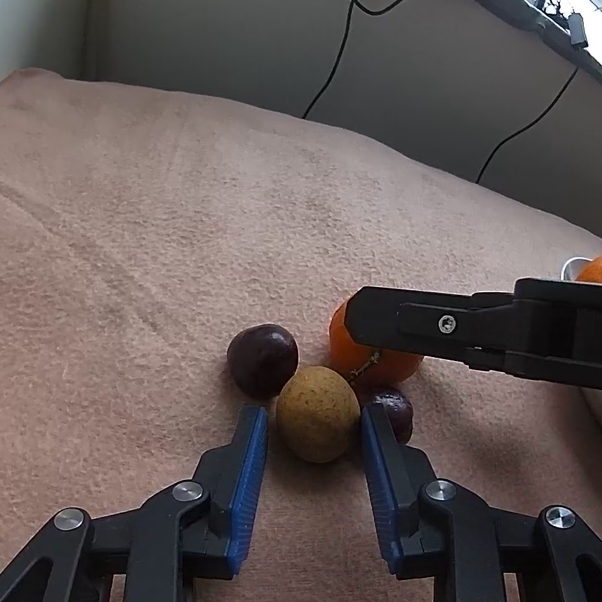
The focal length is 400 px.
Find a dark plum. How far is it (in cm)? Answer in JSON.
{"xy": [262, 354], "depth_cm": 12.5}
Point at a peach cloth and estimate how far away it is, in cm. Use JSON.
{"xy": [21, 322], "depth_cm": 11.2}
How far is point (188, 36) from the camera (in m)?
0.314
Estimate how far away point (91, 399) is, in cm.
10.7
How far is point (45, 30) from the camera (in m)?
0.216
